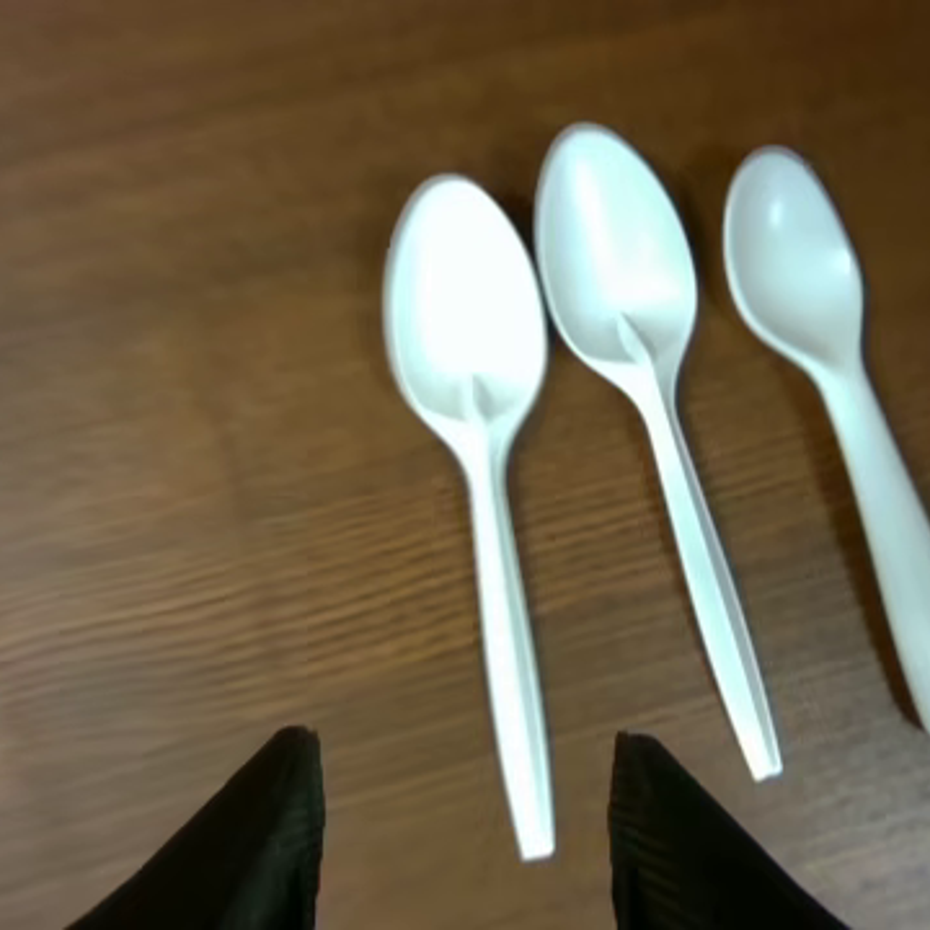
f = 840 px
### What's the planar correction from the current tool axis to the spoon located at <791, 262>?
8.1 cm right and 3.0 cm up

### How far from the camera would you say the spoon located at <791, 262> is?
About 20.8 cm

